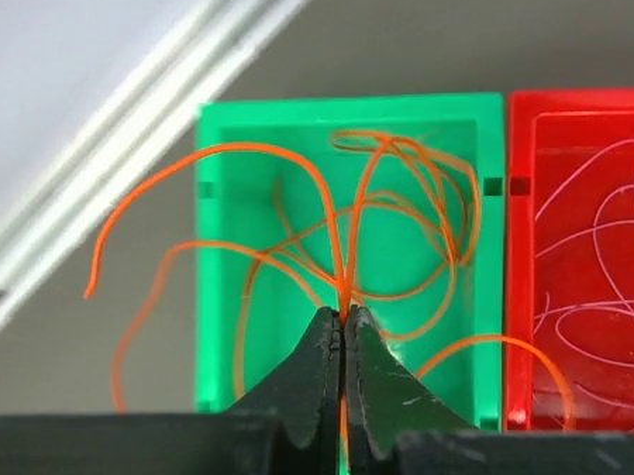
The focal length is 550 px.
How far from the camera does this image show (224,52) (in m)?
0.316

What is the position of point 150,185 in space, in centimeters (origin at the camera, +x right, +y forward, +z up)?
(-9.5, 31.7, 2.9)

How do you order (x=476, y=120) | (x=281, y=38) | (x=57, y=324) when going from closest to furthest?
1. (x=476, y=120)
2. (x=281, y=38)
3. (x=57, y=324)

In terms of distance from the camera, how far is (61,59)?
0.316 meters

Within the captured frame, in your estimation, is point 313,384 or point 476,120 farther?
point 476,120

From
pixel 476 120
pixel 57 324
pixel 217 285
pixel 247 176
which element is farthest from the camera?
pixel 57 324

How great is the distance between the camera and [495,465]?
0.103 feet

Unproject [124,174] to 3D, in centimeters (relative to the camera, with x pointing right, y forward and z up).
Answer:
(-11.1, 32.4, 3.7)

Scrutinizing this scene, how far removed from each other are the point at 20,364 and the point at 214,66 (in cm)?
21.3

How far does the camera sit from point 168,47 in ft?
1.080

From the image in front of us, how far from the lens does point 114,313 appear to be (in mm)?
323

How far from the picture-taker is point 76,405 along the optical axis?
328 mm

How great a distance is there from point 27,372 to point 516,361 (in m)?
0.287

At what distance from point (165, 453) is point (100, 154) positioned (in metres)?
0.328

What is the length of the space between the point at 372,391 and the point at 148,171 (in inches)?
10.35

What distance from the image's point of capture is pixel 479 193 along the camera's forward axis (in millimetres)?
203

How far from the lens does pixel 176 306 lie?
1.029ft

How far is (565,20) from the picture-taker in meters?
0.268

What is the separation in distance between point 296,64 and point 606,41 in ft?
0.515

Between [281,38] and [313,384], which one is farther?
[281,38]

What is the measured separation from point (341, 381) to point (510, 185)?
130 mm

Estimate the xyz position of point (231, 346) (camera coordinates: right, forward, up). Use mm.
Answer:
(-36, 236, -46)

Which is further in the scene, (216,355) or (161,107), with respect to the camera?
(161,107)
